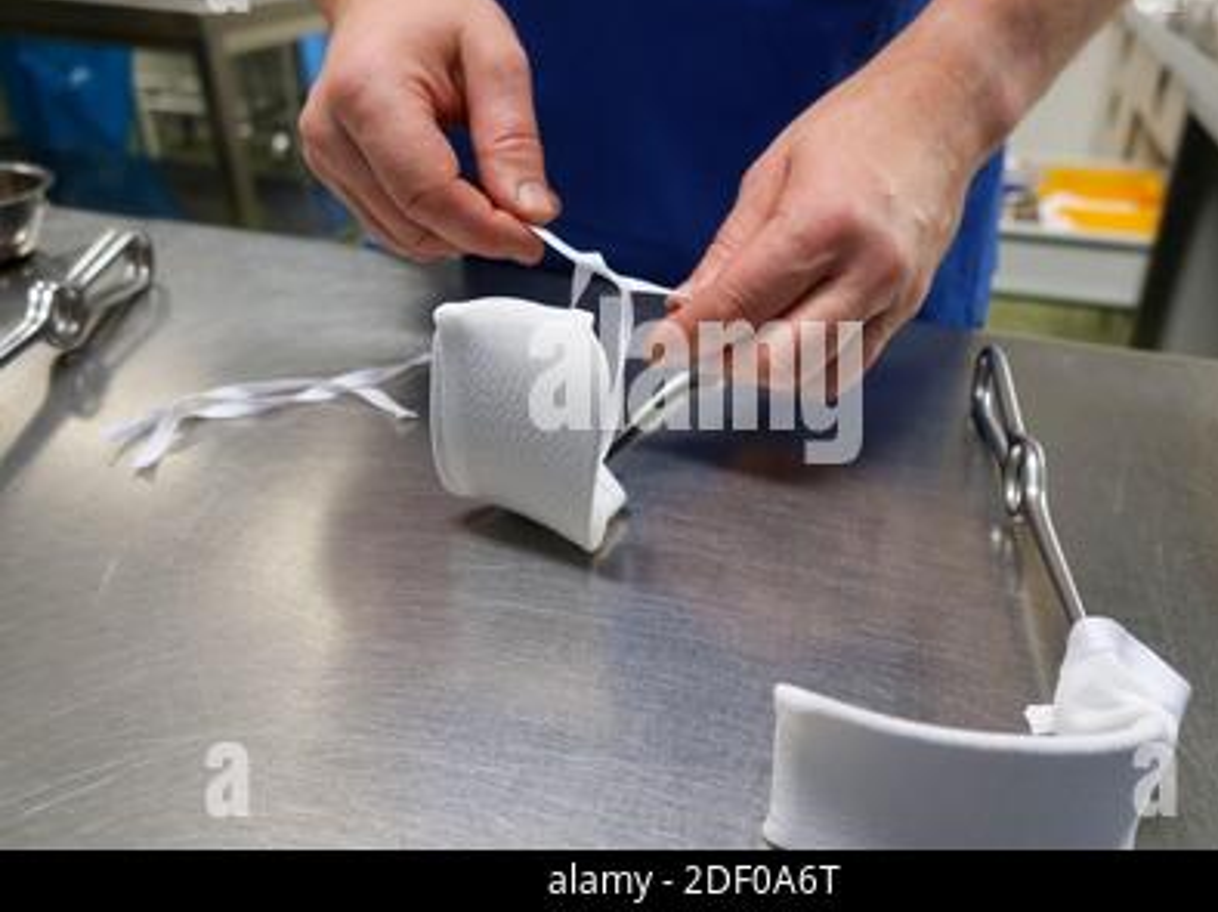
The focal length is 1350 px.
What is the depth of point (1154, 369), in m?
0.679
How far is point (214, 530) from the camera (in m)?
0.535
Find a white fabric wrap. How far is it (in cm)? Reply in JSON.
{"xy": [984, 768], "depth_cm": 38.9}
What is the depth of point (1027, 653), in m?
0.495
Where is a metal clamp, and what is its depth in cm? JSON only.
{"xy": [1021, 468], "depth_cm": 56.1}
